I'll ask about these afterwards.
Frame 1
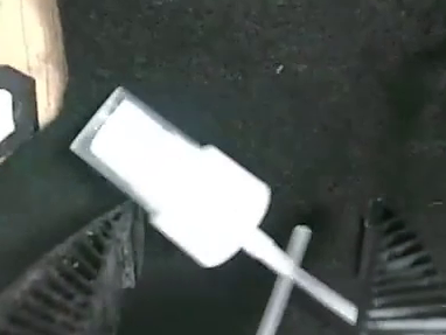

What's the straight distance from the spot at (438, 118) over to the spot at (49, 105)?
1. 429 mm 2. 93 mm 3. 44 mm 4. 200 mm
2
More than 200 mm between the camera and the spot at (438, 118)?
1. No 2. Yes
1
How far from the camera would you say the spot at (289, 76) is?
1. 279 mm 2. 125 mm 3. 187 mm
2
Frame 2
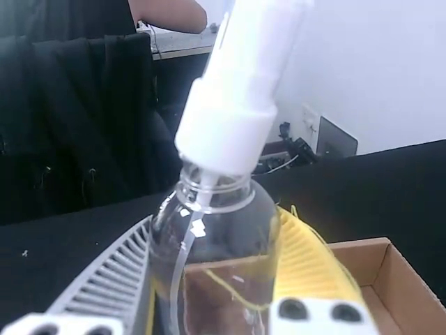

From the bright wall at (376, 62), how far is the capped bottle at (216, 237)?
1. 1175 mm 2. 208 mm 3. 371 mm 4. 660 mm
1
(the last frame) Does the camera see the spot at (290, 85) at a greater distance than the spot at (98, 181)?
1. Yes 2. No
1
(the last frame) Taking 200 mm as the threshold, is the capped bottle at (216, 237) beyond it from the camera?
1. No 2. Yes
1
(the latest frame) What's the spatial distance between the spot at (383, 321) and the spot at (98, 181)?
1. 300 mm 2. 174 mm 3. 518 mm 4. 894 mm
3
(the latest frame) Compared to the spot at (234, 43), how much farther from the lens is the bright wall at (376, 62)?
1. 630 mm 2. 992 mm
2
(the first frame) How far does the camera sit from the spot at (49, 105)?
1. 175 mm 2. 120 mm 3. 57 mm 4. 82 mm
2
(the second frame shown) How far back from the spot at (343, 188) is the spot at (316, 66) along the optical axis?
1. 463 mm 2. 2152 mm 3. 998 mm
3
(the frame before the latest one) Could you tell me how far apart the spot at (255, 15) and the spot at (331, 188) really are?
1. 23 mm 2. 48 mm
2
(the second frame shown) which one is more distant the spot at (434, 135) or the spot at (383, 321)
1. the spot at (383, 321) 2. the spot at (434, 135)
2
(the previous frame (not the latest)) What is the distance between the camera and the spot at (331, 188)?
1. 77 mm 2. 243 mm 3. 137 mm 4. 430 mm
3
